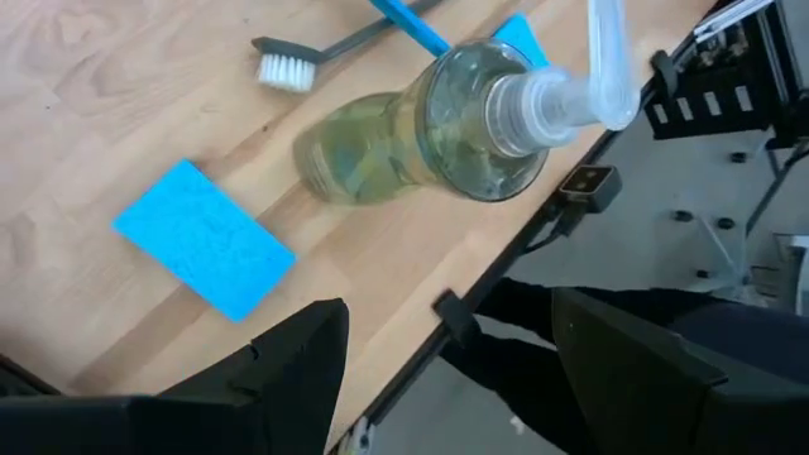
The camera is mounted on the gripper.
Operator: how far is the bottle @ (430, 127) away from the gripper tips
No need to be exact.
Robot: 7 cm.
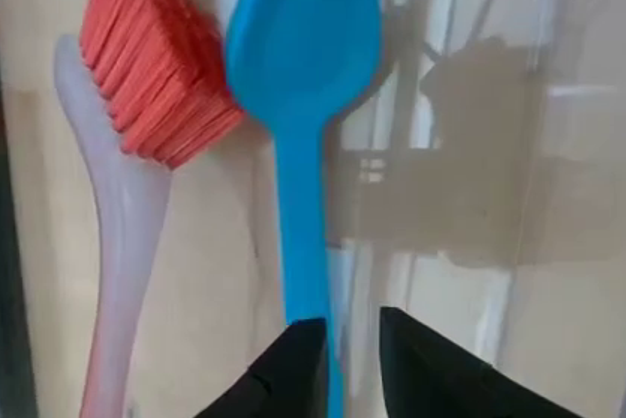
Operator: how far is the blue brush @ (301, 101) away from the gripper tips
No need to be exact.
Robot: 6 cm.
